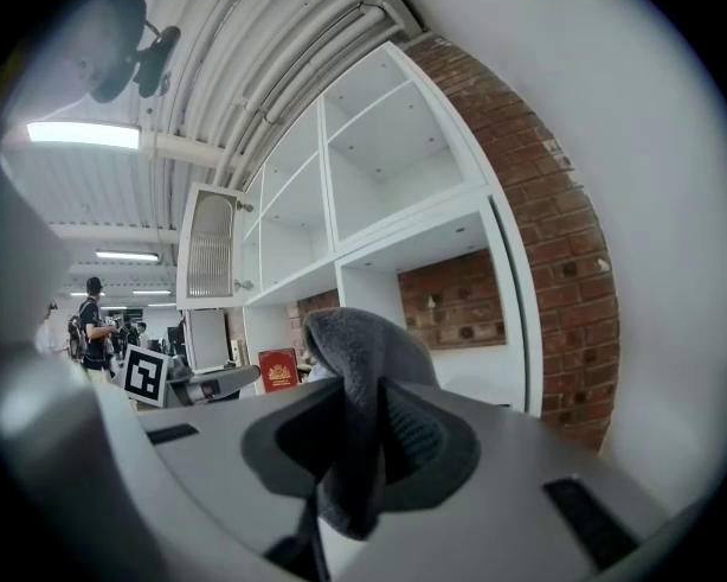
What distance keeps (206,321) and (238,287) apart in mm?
2111

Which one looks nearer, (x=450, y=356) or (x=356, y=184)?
(x=450, y=356)

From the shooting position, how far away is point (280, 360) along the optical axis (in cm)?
77.0

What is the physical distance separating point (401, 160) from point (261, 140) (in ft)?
4.337

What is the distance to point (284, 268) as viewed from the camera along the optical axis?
69.3cm

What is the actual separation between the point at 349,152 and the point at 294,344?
97.8cm

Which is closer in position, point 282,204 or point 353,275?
point 353,275

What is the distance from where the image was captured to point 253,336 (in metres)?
0.792

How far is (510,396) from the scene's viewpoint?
164 mm

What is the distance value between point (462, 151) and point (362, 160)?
354mm

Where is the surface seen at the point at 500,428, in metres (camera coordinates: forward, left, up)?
(0.043, -0.047, -0.048)

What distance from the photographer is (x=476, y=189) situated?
0.627ft

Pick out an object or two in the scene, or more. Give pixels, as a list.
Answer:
- person (92,330)
- cloth (360,353)

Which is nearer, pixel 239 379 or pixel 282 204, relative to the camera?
pixel 239 379

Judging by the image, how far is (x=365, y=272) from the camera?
40.4 cm

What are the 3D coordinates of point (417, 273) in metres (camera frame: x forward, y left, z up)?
(0.570, -0.178, 0.058)

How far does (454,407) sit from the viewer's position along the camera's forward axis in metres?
0.064

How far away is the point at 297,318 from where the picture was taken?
3.342ft
